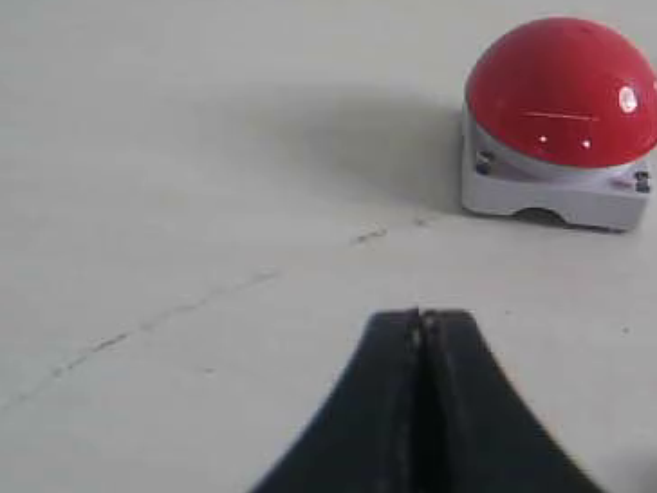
The red button @ (564, 94) and the point at (120, 111): distance?
22.0 cm.
Tell me which of the point at (6, 286) and the point at (226, 483) sits nearer to the lens.
The point at (226, 483).
Estimate depth: the red button @ (564, 94).
36.7 cm.
How far away does the point at (0, 0) sit from the point where this was shot?
52.5 cm.
Between the point at (226, 483) and the point at (268, 376), how far is it?
4.3 cm.
The point at (367, 44) farther than the point at (268, 376) by?
17.6 cm.
